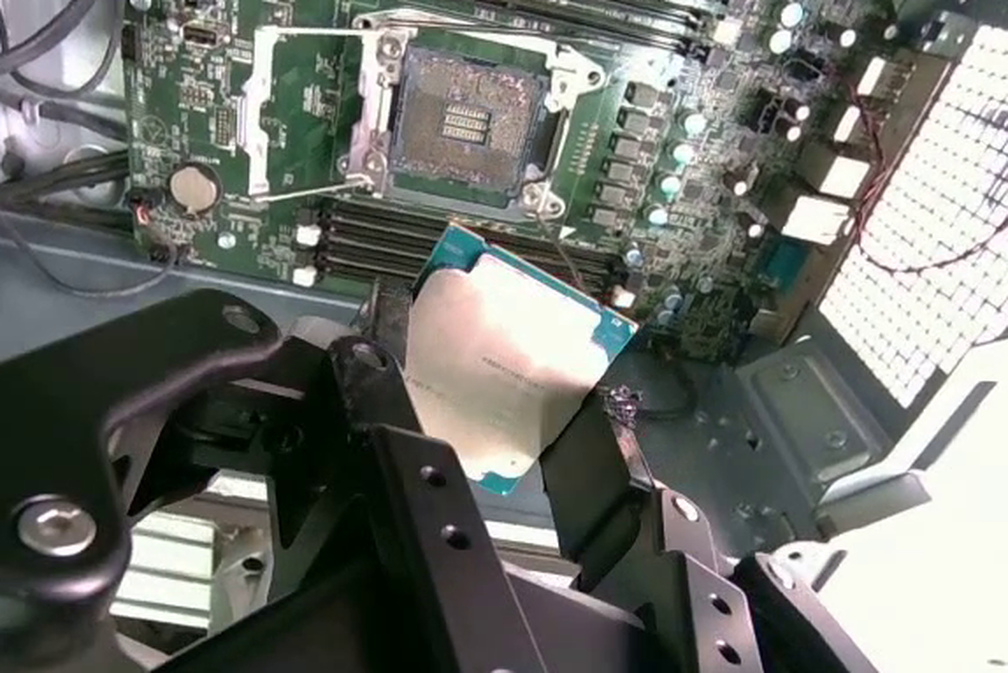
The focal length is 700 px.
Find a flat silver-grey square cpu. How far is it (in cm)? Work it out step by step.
Pixel: (508, 357)
Edge pixels: (410, 319), (573, 412)
Size in the image = sqrt((573 - 410)**2 + (412 - 319)**2) = 188 px
Real size ~ 4.0 cm
Depth = focal length * real size / size in the image = 700 * 4.0 / 188 = 14.9 cm
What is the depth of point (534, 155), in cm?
29.8
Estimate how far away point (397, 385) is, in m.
0.11
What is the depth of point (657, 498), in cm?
11.8
